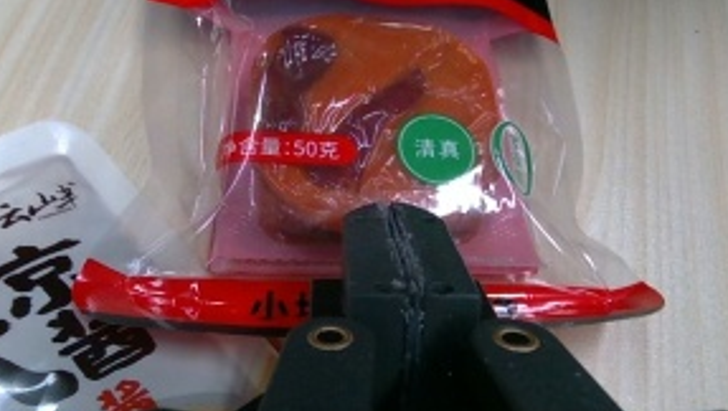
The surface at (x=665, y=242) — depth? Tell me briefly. Approximately 140 millimetres.
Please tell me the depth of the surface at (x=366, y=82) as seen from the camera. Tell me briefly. Close to 125 millimetres.
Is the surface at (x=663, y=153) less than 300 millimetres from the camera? Yes.
